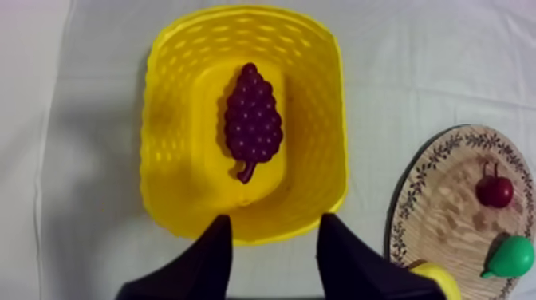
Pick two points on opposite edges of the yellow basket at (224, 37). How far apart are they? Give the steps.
Physical size ≈ 19.2 cm
Opposite edges: (143, 124), (344, 124)
Size in the image = 344 - 143 = 201 px
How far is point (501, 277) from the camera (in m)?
0.384
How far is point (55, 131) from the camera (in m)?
0.377
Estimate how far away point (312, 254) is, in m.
0.383
